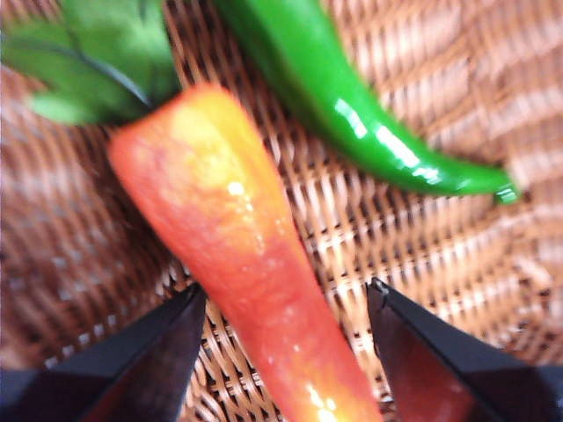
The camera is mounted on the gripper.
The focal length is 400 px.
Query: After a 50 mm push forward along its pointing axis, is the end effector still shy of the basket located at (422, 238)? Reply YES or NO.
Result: NO
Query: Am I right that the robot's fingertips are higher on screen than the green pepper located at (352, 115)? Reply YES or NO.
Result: NO
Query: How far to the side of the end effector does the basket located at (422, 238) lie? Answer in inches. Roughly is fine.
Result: Right by 2 in
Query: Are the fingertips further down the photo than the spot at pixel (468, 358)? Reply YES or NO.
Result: NO
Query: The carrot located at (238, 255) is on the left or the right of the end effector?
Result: Left
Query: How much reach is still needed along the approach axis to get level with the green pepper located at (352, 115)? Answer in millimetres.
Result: 14 mm
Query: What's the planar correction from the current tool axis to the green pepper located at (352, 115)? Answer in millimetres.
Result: Right by 20 mm, up by 56 mm
